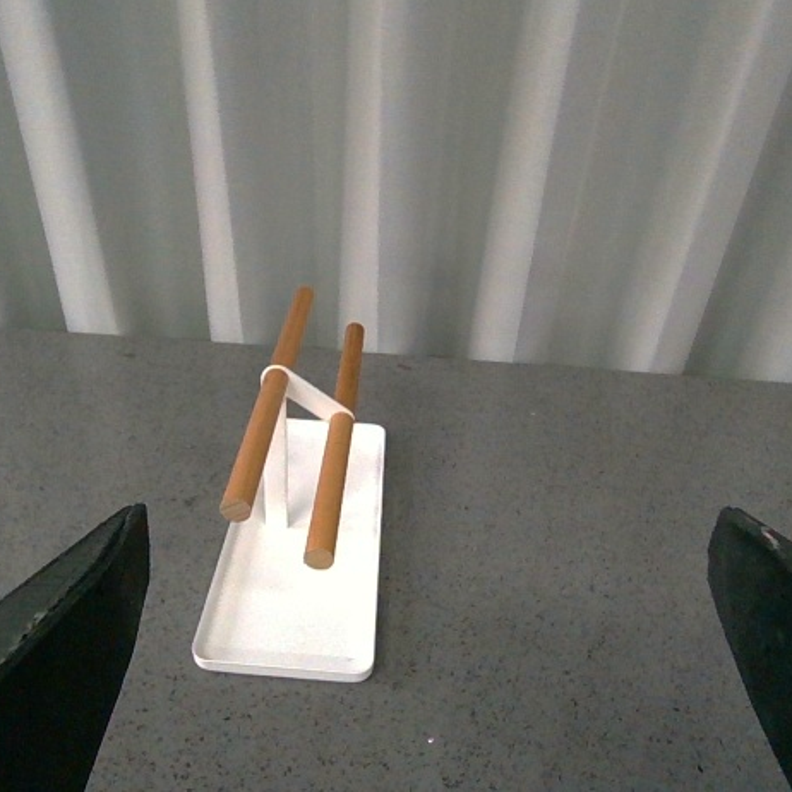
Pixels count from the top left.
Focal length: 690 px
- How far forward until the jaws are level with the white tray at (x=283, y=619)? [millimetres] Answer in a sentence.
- Projected onto the approach axis, the distance from the fingertips to the white tray at (x=283, y=619) comes to 221 mm.
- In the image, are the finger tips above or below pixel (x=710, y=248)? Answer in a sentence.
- The finger tips appear below pixel (x=710, y=248) in the image.
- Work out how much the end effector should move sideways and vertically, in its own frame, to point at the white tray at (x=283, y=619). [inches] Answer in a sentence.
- To line the gripper up with the white tray at (x=283, y=619) in its own frame, it should move 2.2 in left and 10.6 in down.
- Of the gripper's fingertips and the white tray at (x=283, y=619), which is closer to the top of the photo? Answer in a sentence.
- The gripper's fingertips are nearer the top of the photo than the white tray at (x=283, y=619).
